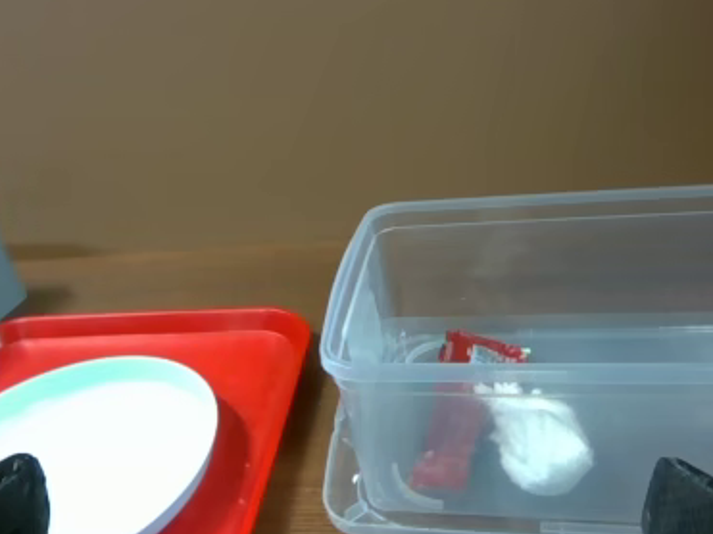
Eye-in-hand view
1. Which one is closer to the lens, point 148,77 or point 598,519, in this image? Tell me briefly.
Point 598,519.
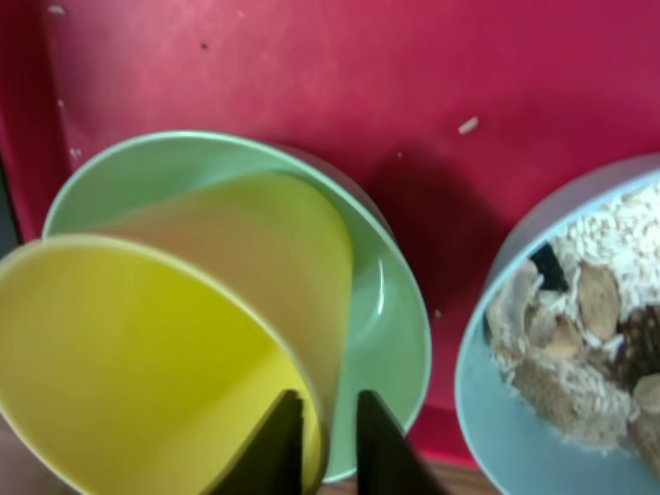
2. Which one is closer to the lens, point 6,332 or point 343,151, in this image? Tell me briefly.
Point 6,332.
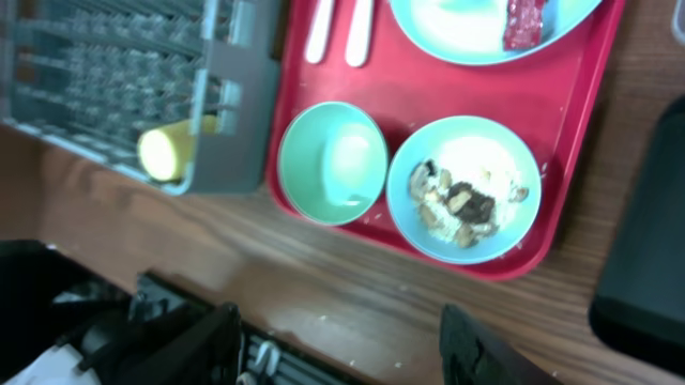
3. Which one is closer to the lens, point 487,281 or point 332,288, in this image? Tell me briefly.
Point 487,281.
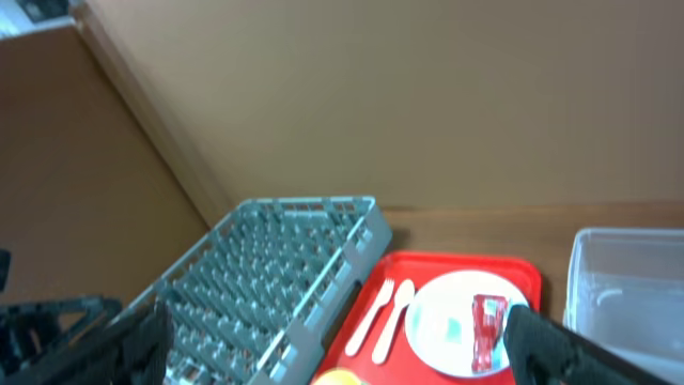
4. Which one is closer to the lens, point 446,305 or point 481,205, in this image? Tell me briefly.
Point 446,305.
